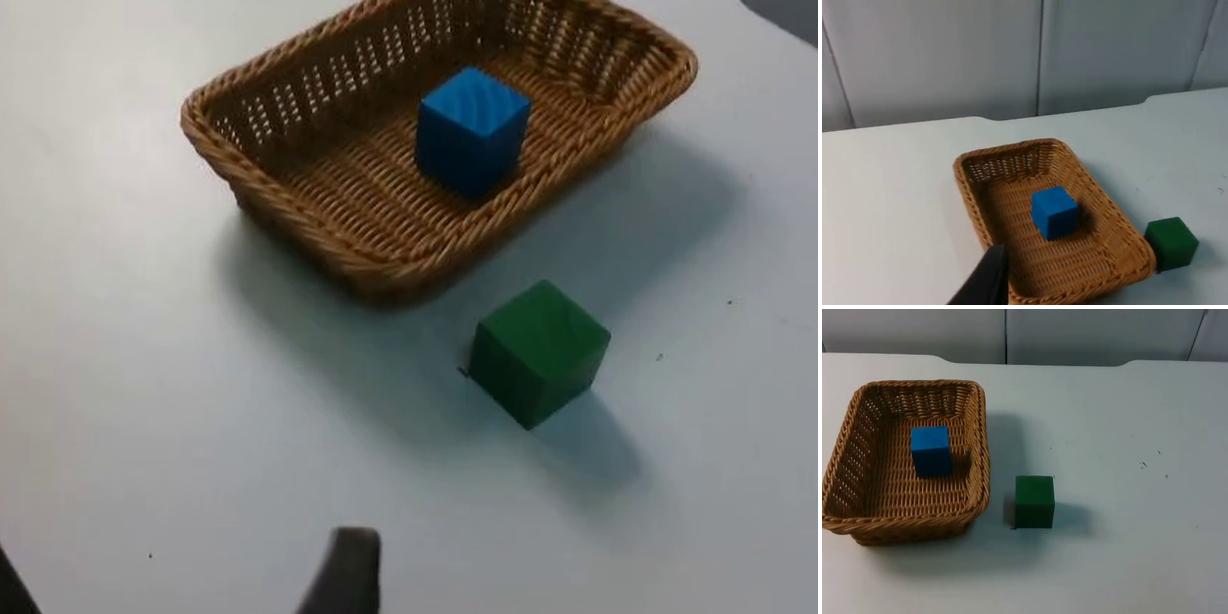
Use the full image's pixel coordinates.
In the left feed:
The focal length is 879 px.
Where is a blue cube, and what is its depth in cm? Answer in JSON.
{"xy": [471, 132], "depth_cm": 51.8}
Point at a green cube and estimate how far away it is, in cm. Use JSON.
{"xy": [539, 352], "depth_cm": 44.3}
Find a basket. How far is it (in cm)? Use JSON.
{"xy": [313, 221], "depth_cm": 46.8}
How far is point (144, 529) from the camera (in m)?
0.44
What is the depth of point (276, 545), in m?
0.43
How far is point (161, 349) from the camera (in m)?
0.50
